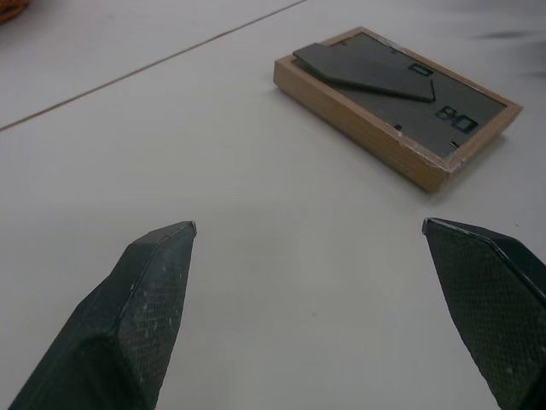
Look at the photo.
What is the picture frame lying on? A pale, flat surface
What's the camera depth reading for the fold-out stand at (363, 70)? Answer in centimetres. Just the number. 27.7
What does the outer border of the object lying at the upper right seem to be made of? It seems to be made of wood.
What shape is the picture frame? The picture frame is rectangular.
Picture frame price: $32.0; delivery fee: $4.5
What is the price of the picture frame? $32.0
